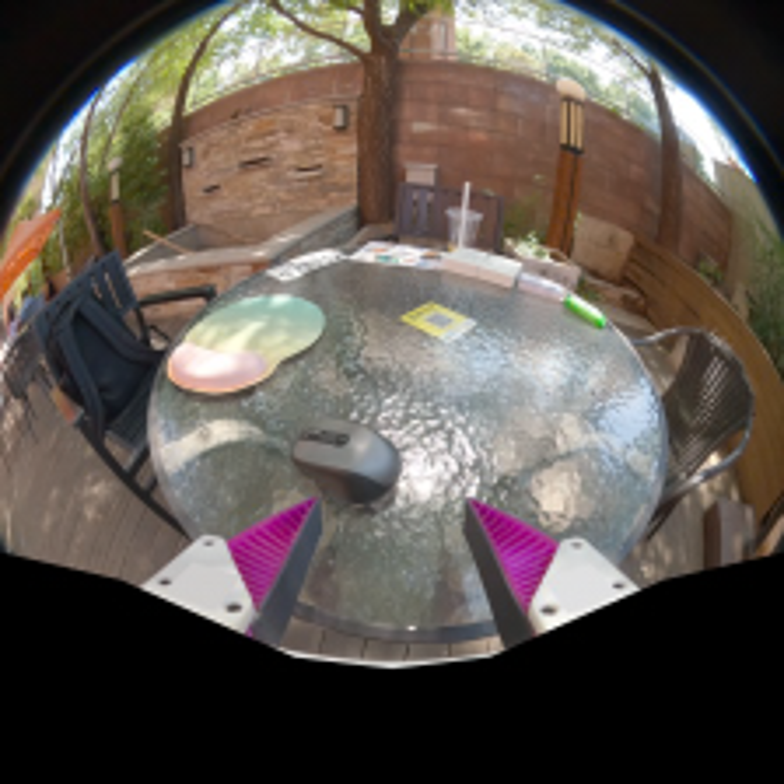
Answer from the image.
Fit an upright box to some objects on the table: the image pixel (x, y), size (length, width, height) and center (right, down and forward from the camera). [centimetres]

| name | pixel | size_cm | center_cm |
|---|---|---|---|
| black computer mouse | [355, 463] | [8.7, 5.2, 3.3] | [-3.8, 5.6, 24.0] |

